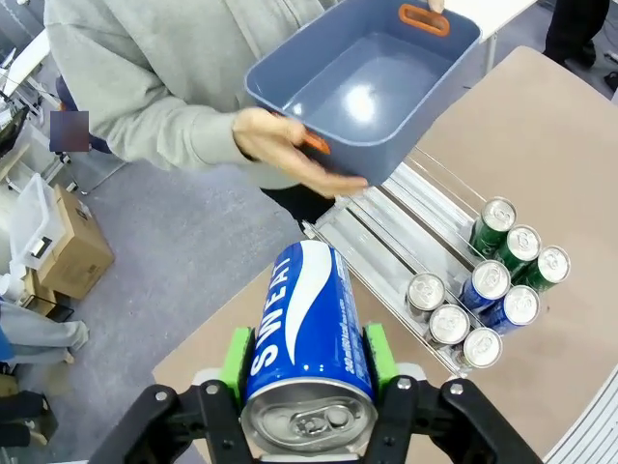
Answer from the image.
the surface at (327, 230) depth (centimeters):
62.9
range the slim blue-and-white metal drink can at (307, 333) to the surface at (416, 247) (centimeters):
49.2
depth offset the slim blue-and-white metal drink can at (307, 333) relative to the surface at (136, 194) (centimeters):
-191.2
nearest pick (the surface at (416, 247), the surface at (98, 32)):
surface at (98, 32)
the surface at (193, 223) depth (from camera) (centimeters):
182.7
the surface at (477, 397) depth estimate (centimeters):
9.1
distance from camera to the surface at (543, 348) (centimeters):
46.1
